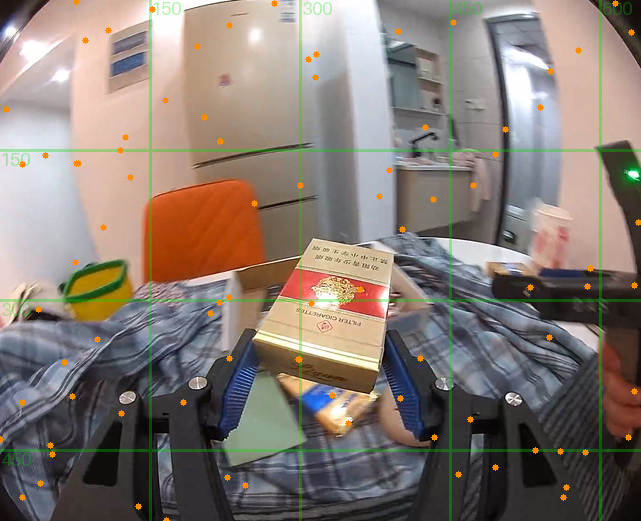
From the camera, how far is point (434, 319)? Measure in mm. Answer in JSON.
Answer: {"result_mm": 305}
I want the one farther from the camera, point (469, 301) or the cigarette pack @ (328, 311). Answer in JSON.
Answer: {"result": "point (469, 301)"}
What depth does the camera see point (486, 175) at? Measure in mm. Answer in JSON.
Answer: {"result_mm": 1466}
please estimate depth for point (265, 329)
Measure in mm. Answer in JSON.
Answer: {"result_mm": 106}
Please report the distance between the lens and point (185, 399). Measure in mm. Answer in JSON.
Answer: {"result_mm": 62}
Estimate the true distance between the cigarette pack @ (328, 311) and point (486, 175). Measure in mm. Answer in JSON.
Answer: {"result_mm": 1909}
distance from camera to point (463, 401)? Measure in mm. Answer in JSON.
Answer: {"result_mm": 60}
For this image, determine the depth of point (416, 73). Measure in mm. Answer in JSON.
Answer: {"result_mm": 1476}
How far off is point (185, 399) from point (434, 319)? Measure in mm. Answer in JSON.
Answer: {"result_mm": 313}
